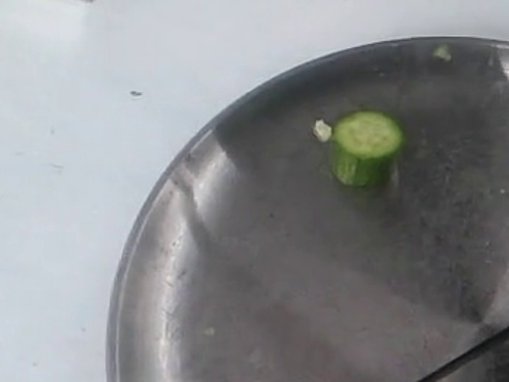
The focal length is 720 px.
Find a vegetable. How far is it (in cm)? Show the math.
Location: (366, 135)
Endpoints: (367, 111), (367, 186)
Span in the image = 186 - 111 = 75 px
Actual span ≈ 3.1 cm
Distance from the camera = focal length × actual span / span in the image = 720 × 3.1 / 75 = 29.8 cm
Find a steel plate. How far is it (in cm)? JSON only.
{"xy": [278, 289], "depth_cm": 26.8}
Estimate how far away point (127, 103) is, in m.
0.306
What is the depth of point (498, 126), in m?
0.314
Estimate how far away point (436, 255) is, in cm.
28.1
